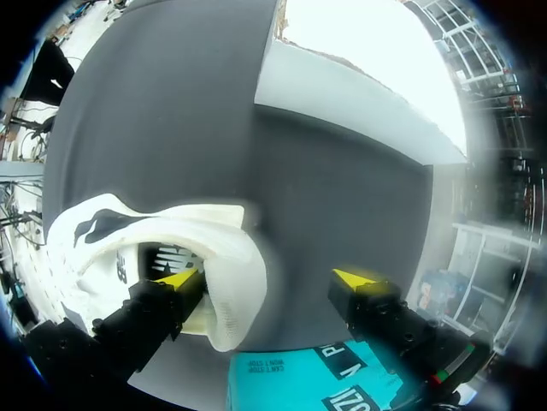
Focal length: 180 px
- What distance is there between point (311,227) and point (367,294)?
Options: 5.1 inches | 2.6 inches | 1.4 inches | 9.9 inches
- 5.1 inches
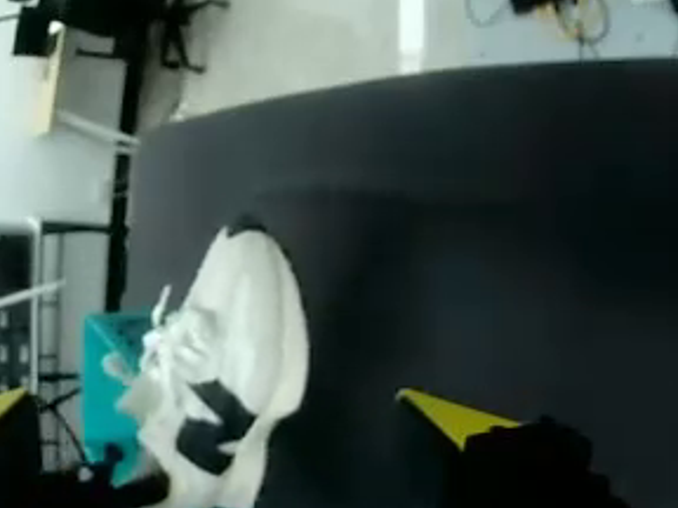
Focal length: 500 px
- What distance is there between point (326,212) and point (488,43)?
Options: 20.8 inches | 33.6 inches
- 33.6 inches
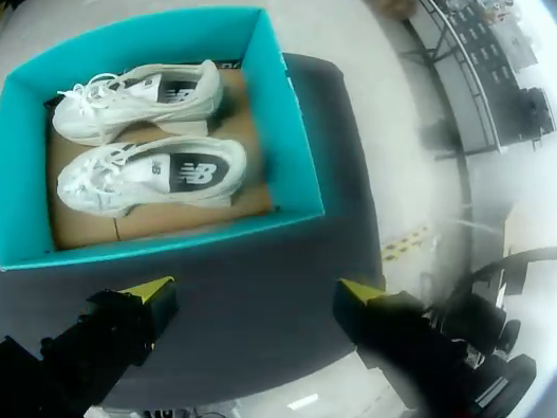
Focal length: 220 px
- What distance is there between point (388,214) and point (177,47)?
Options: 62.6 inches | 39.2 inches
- 62.6 inches
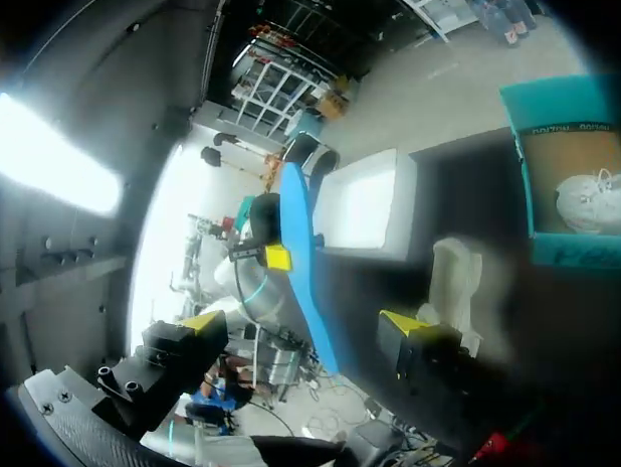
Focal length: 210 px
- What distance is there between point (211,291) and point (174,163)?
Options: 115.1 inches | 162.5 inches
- 115.1 inches
